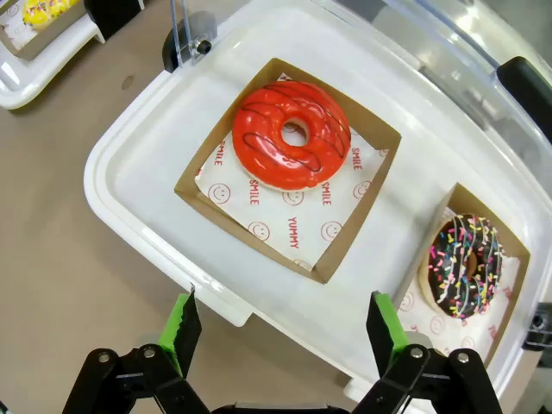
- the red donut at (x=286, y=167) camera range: 22 centimeters
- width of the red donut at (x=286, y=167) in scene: 9 centimeters
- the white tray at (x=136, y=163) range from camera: 24 centimeters
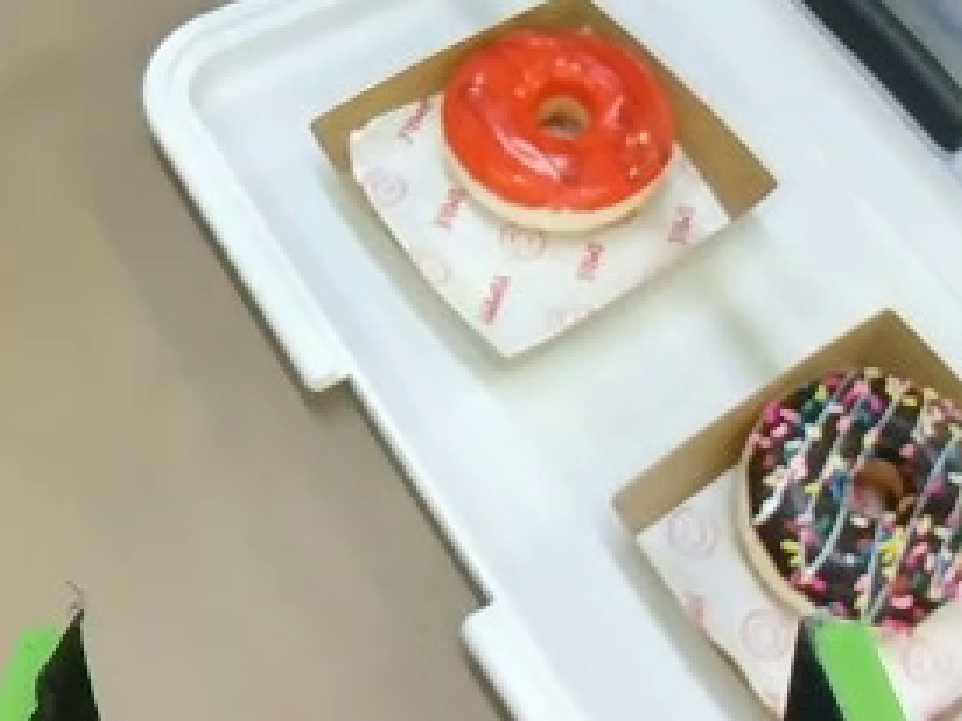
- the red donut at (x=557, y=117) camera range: 50 centimeters
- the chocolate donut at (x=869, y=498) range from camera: 42 centimeters
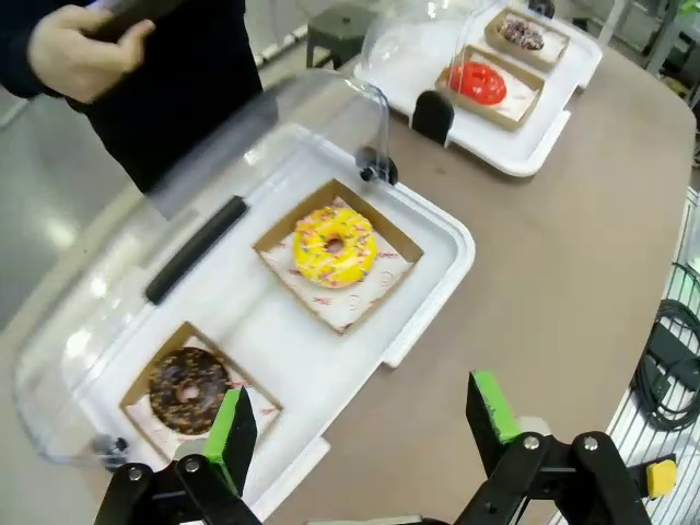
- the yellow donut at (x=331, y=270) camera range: 41 centimeters
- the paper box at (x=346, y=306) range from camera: 43 centimeters
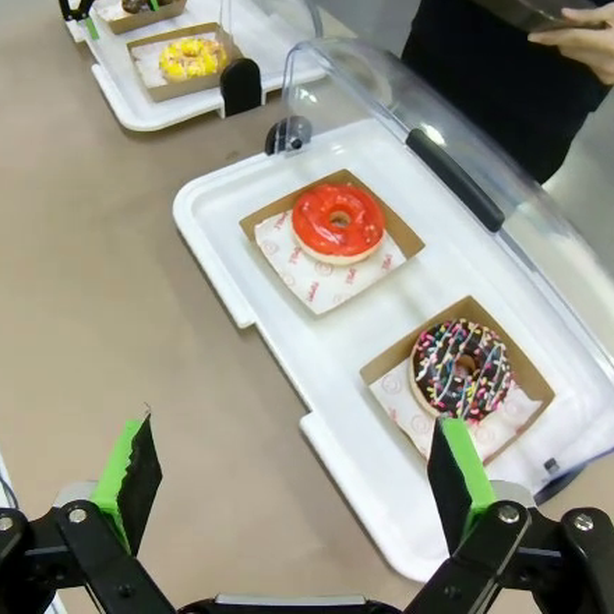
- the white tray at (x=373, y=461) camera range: 41 centimeters
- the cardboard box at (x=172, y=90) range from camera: 62 centimeters
